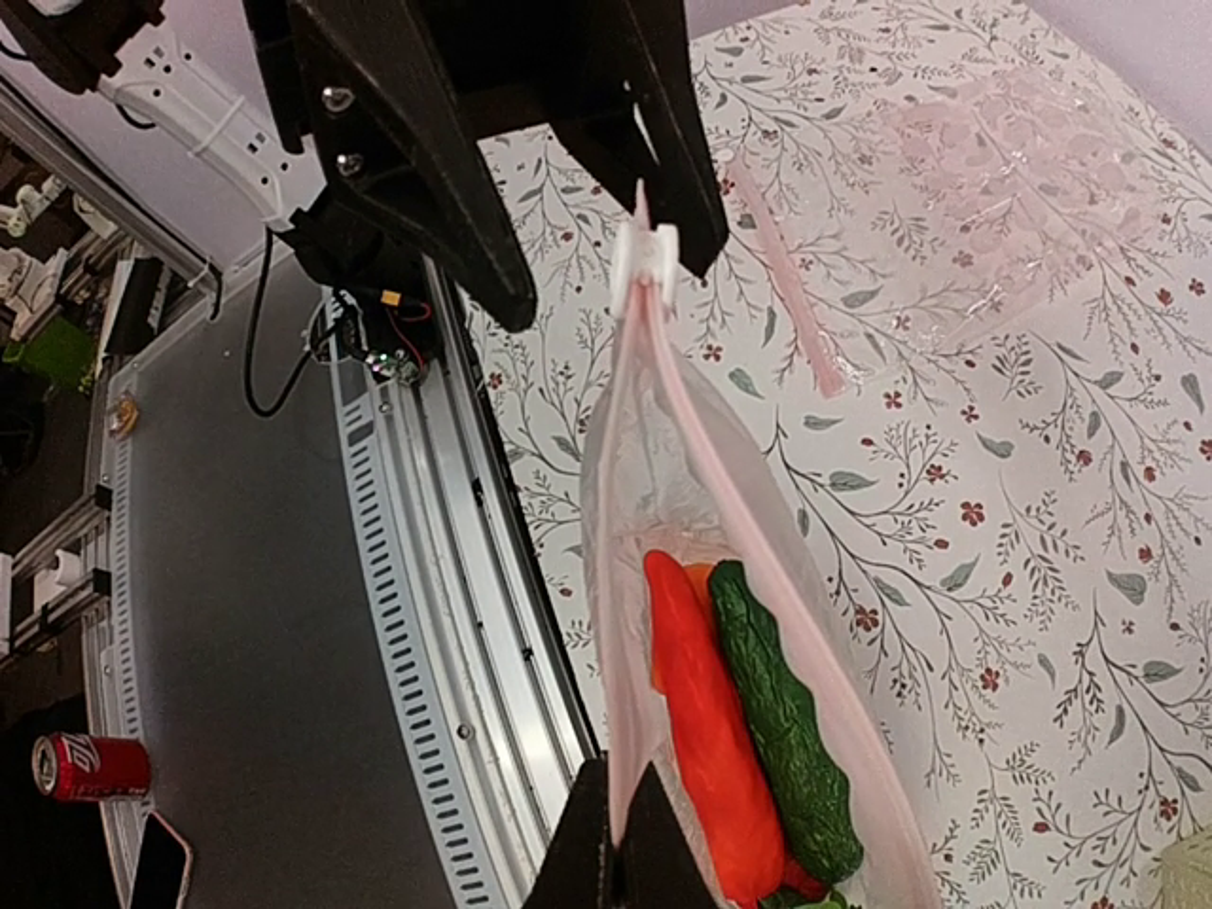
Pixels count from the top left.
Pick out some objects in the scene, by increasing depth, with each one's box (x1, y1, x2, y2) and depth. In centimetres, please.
green cucumber: [708, 561, 864, 886]; 25.3 cm
red chili pepper: [644, 551, 786, 901]; 25.8 cm
smartphone: [129, 812, 193, 909]; 41.8 cm

